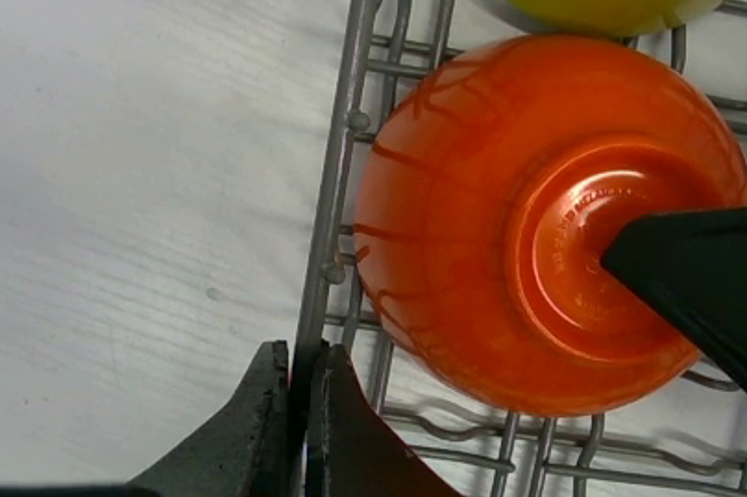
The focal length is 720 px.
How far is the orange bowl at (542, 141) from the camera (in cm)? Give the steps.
Physical span ≈ 9.1 cm
Edge pixels: (481, 400), (608, 44)
Span in the image = √((608 - 481)² + (400 - 44)²) = 378 px
Distance = focal length · physical span / span in the image = 720 · 9.1 / 378 = 17.3 cm
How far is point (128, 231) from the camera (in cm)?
22.2
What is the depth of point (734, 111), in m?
0.22
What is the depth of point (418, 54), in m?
0.21
